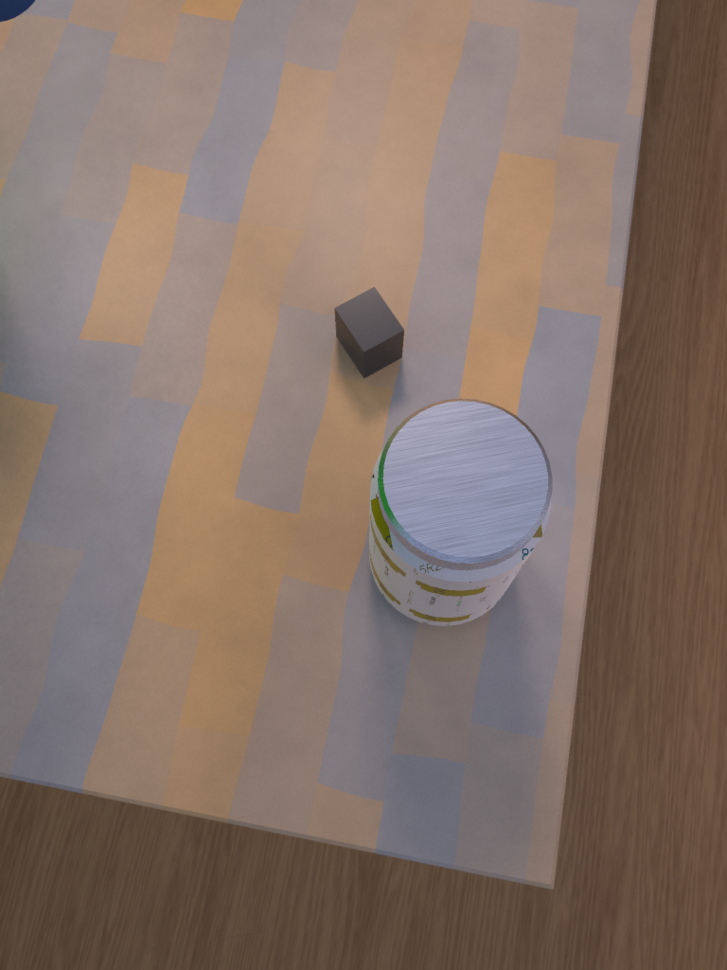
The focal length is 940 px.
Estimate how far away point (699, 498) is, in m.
1.153
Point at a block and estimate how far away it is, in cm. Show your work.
Position in the image: (369, 332)
Endpoints: (349, 300), (389, 364)
Apparent size = √((389 - 349)² + (364 - 300)²) = 75 px
Actual size ≈ 4.1 cm
Distance = focal length × actual size / apparent size = 940 × 4.1 / 75 = 51.4 cm
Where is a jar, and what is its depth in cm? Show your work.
Position in the image: (456, 510)
Endpoints: (370, 512), (549, 512)
Apparent size = 549 - 370 = 179 px
Actual size ≈ 7.1 cm
Distance = focal length × actual size / apparent size = 940 × 7.1 / 179 = 37.3 cm
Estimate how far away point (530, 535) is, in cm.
35.7
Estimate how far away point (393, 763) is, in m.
0.448
